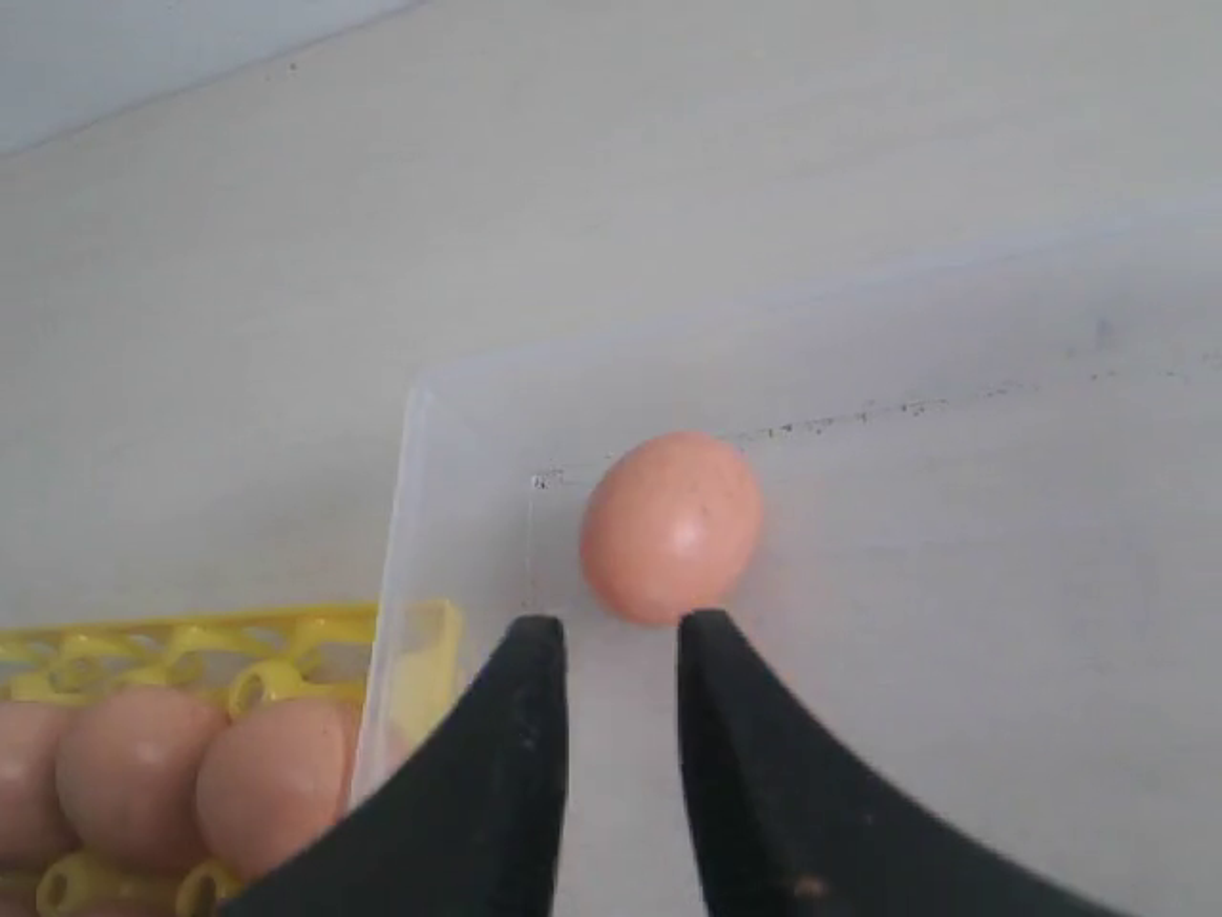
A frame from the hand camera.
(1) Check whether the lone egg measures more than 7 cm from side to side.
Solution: No.
